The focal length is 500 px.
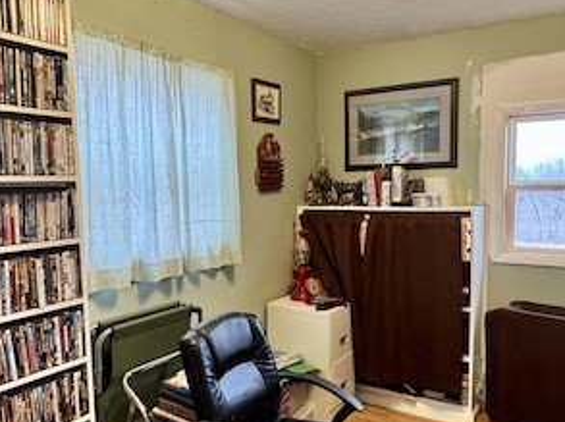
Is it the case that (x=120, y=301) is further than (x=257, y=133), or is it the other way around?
(x=257, y=133)

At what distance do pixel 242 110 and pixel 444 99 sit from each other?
1316mm

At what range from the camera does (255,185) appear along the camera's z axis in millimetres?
3186

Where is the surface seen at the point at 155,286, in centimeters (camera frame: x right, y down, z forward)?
(-64, 39, 253)

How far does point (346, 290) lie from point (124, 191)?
1633 millimetres

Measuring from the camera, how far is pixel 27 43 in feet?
5.62

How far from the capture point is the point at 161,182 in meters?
2.52

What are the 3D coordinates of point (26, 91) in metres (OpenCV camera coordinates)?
(-0.86, -0.40, 1.72)

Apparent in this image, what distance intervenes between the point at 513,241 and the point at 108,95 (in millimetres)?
2483

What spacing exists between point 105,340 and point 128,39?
53.7 inches

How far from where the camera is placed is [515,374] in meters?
2.68

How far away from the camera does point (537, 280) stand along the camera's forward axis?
9.87ft

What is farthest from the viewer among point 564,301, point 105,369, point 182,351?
point 564,301

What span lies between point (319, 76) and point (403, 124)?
0.78 m

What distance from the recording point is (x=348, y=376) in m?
3.19

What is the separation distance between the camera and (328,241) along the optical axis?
3362 mm

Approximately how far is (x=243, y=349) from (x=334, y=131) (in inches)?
83.2

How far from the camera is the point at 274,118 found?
334cm

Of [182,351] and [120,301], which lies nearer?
[182,351]

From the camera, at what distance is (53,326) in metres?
1.78

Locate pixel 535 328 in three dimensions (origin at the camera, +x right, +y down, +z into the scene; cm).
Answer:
(136, 64, 261)

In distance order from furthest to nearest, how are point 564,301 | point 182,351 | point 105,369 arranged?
point 564,301, point 105,369, point 182,351

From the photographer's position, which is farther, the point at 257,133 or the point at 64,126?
the point at 257,133
